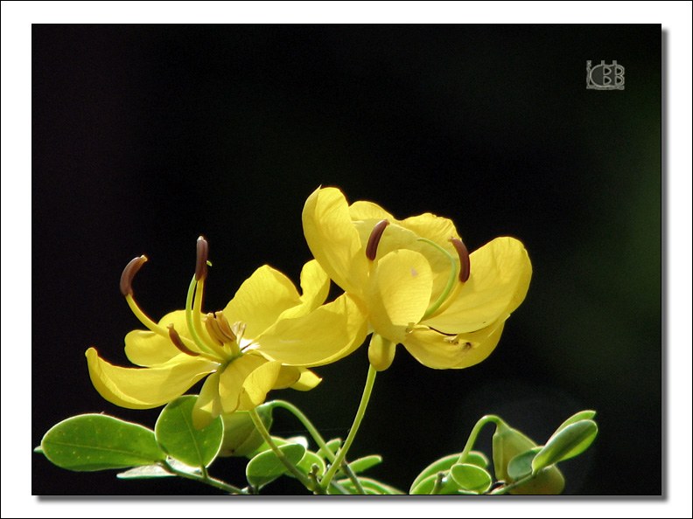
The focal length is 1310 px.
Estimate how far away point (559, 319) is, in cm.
32.0
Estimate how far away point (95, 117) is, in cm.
31.2
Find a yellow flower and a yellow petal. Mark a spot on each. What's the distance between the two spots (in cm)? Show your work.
Yellow flower: pixel (230, 342), depth ≈ 21.8 cm
Yellow petal: pixel (145, 379), depth ≈ 21.9 cm
Gap in the image plane ≈ 1.6 cm
Depth gap = 21.9 - 21.8 = 0.1 cm
Total distance = sqrt(gap in the image plane^2 + depth gap^2) = sqrt(1.6^2 + 0.1^2) = 1.6 cm
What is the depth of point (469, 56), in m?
0.311
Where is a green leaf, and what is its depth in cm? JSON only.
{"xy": [100, 444], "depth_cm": 22.7}
